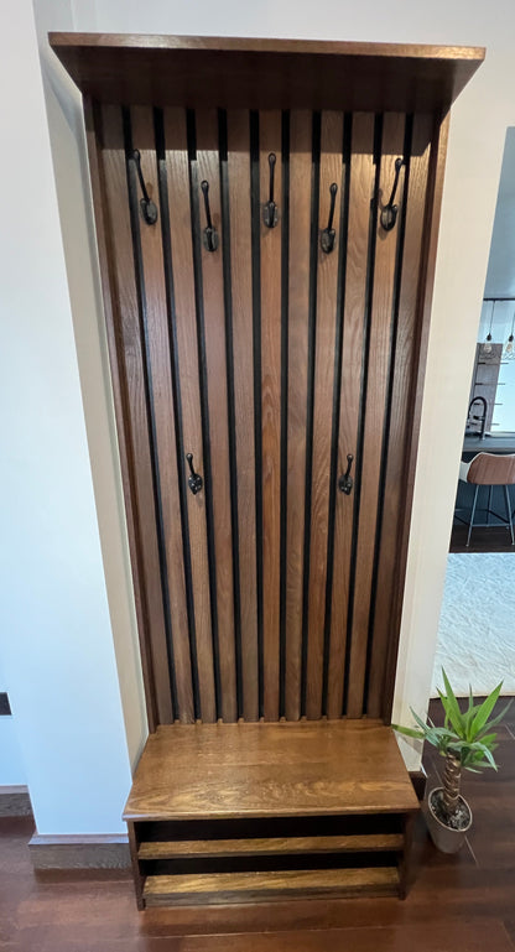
1. ok so the top shelf seen at (265, 71) and the oak coat rack seen at (268, 424), which one is further away from the camera in this shot
oak coat rack
2. How long is the wood grain panel seen at (136, 399) from one end to the other, in centimeters?
146.8
3. How long is the oak coat rack seen at (268, 424) physically, in centimeters?
206.2
4. Is the speckled plant pot seen at (443, 831) more than 30 centimetres in width? (Y/N)
N
